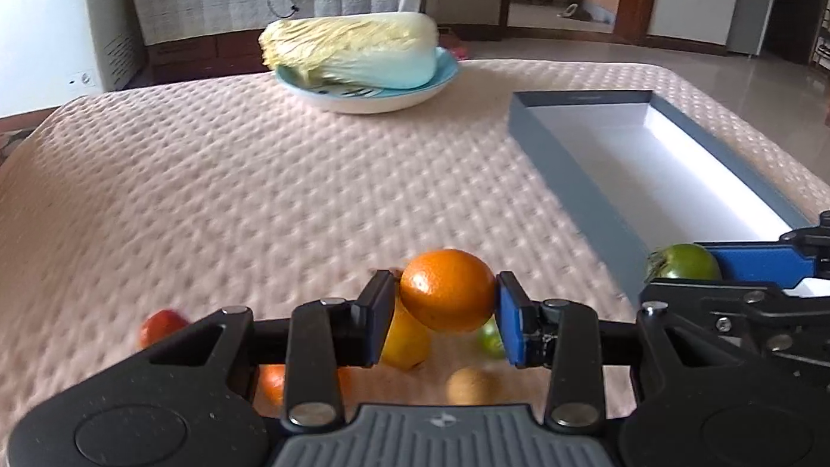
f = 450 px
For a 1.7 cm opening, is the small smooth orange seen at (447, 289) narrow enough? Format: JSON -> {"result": false}
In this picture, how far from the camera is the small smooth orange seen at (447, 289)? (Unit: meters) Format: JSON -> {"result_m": 0.136}
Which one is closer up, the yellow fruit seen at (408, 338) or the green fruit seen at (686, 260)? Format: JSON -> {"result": "green fruit"}
